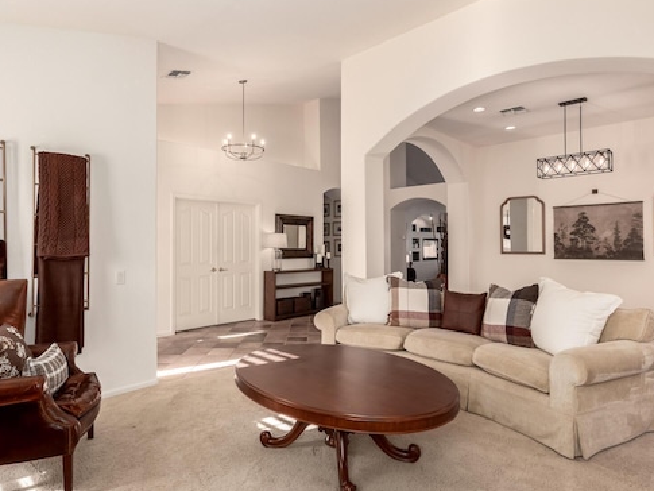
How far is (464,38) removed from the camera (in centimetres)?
377

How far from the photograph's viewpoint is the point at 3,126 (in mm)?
3341

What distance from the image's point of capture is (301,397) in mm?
2261

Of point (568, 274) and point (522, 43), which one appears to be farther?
point (568, 274)

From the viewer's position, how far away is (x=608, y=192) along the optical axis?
667 centimetres

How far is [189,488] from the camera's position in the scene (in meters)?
2.28

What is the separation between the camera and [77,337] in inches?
139

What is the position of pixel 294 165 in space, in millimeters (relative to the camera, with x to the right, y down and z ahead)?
(-595, -1476, 8027)

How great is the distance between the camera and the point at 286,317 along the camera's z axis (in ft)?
24.3

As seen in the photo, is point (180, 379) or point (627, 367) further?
point (180, 379)

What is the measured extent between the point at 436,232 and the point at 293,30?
10159mm

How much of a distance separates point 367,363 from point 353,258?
2142 millimetres

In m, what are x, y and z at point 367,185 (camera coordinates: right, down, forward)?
(0.44, -0.66, 4.78)

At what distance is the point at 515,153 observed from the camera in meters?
7.55

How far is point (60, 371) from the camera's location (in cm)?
254

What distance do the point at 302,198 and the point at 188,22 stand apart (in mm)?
4369

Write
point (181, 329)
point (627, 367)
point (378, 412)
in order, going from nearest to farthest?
point (378, 412), point (627, 367), point (181, 329)

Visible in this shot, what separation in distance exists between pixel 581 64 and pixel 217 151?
193 inches

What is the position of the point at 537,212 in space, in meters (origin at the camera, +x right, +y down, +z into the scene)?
(3.48, -0.55, 7.36)

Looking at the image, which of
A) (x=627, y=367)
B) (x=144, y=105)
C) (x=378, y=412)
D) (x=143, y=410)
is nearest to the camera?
(x=378, y=412)

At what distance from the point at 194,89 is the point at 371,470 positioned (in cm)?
511

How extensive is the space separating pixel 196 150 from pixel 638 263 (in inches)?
260
